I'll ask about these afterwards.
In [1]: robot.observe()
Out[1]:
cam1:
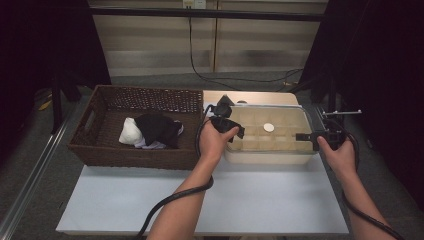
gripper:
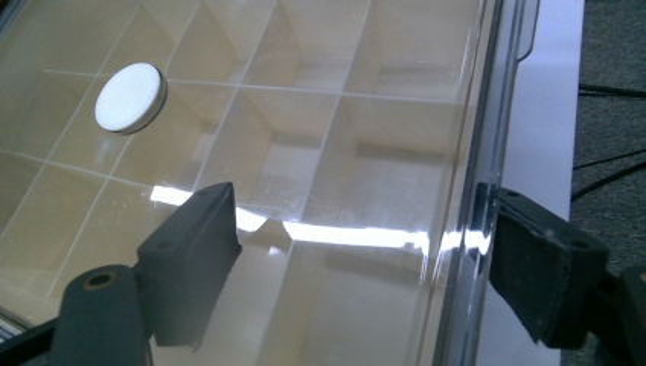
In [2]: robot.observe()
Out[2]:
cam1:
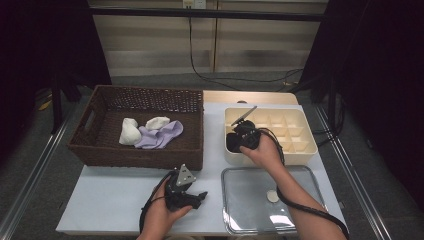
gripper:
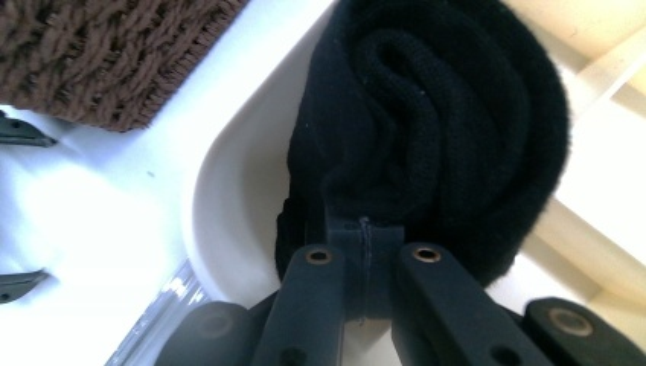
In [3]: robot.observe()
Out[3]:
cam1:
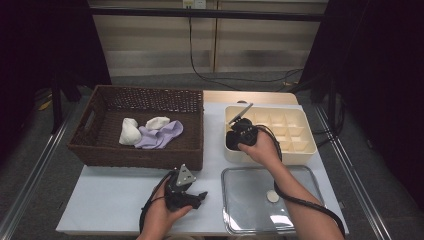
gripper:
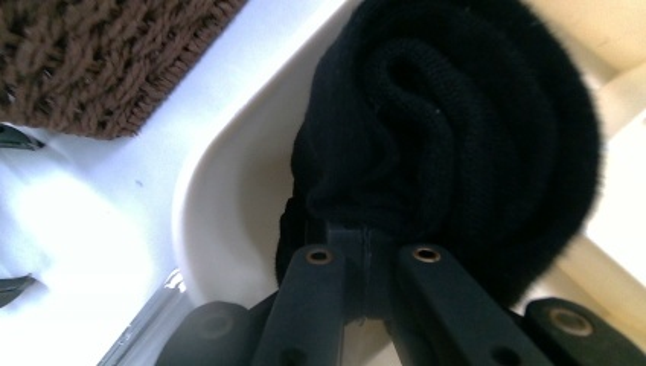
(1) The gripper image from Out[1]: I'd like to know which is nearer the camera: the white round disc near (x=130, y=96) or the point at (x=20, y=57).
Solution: the white round disc near (x=130, y=96)
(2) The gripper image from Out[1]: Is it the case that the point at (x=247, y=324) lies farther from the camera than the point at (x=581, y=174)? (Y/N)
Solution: N
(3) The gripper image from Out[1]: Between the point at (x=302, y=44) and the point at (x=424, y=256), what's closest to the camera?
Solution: the point at (x=424, y=256)
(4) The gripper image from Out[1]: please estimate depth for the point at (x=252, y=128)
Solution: about 190 mm
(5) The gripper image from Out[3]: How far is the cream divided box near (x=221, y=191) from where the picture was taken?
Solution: about 75 mm
